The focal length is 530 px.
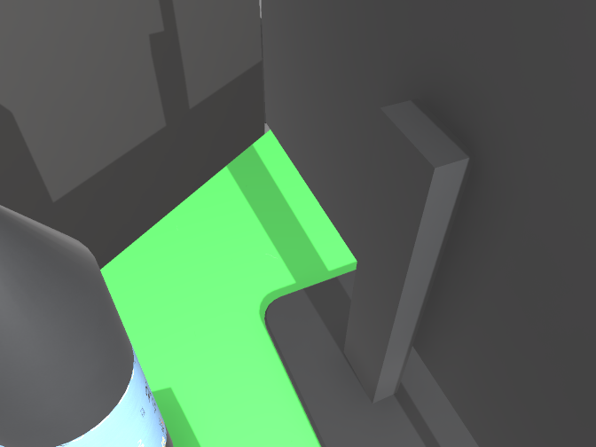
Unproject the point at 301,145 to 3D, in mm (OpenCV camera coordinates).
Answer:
(3, -75, 515)

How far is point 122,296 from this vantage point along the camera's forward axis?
0.55m

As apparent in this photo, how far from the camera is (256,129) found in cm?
133.1

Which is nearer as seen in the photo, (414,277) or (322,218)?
(414,277)

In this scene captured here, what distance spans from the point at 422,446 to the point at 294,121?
1.019 feet

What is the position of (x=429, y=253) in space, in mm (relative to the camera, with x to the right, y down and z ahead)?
(80, 18, 317)

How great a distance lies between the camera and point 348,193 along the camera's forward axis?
0.44 metres

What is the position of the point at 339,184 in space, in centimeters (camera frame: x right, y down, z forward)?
(3.5, -3.4, 45.3)

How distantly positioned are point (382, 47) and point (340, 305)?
27.8cm

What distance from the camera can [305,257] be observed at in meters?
0.58

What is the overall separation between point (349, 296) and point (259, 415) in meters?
0.14

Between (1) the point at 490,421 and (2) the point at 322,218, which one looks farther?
(2) the point at 322,218

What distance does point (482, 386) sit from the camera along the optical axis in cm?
32.9

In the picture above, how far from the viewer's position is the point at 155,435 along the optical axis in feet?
1.23

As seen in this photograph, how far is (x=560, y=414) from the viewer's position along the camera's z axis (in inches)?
10.45

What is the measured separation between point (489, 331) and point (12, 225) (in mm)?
251

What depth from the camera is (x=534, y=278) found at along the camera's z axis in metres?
0.25

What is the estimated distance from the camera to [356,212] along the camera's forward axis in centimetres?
43.7

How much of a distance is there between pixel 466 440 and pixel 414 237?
0.23 metres

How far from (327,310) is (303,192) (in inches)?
7.06
